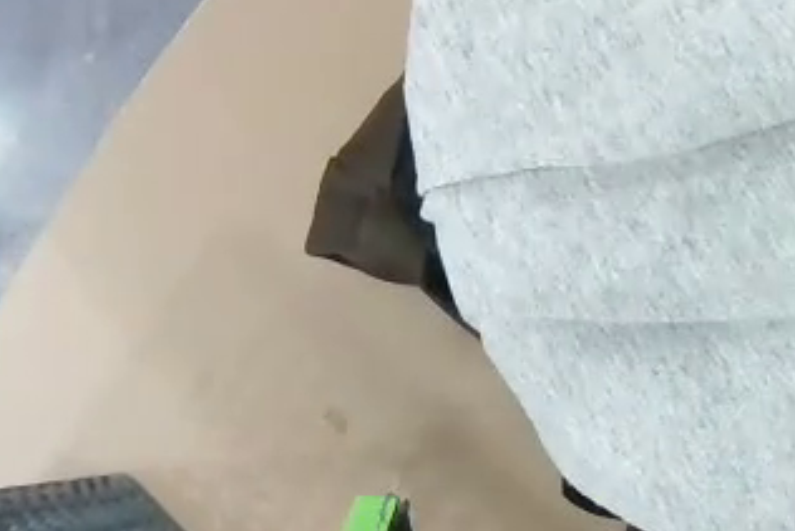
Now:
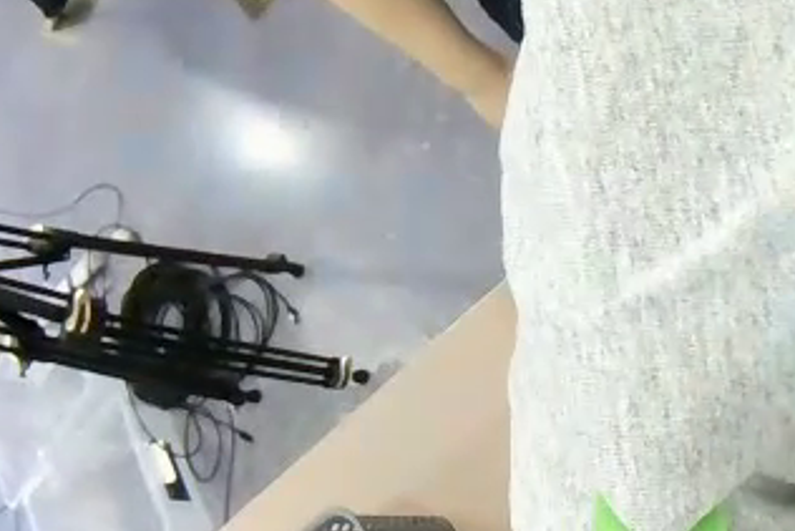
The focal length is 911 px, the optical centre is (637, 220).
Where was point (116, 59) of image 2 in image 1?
out of view
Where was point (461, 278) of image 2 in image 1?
hidden
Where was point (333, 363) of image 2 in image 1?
hidden
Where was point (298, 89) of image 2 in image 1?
out of view
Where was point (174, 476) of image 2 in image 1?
out of view
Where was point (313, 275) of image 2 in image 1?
out of view
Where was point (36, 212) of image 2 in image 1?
out of view
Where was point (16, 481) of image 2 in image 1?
out of view
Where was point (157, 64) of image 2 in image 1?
out of view
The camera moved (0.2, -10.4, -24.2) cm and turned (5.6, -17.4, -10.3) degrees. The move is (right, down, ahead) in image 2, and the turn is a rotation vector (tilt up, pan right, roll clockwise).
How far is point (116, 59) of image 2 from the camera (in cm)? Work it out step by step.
Same point in image 1: out of view, so can't triangulate
Depth by eye ≈ 229.2 cm
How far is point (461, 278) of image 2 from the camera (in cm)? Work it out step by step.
Same point in image 1: hidden, so can't triangulate
Depth by eye ≈ 172.6 cm
